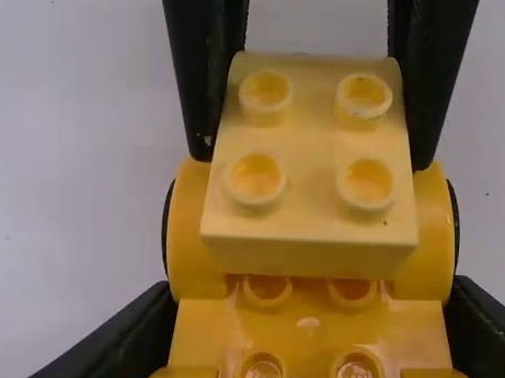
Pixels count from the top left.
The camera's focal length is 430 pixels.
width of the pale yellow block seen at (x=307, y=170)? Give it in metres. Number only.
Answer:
0.033
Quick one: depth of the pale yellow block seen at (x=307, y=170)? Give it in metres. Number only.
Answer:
0.070
